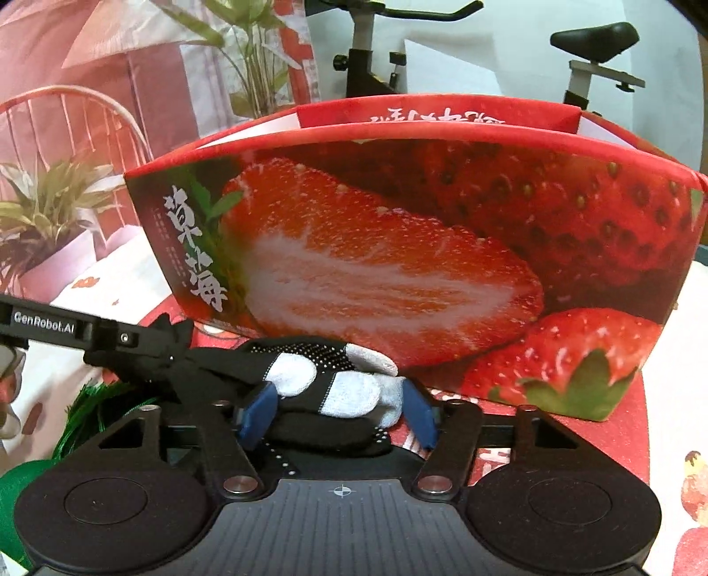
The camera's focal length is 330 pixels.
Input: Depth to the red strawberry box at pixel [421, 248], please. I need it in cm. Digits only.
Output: 11.8
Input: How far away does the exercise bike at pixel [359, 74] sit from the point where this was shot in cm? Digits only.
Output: 75.2
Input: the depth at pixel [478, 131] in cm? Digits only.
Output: 8.2
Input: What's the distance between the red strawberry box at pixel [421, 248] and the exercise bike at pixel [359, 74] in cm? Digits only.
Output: 90.0
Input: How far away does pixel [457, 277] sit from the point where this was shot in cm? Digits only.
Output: 11.8
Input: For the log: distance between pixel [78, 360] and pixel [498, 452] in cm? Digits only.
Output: 33.7
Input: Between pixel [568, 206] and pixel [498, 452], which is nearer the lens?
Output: pixel [568, 206]
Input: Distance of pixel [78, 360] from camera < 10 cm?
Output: no
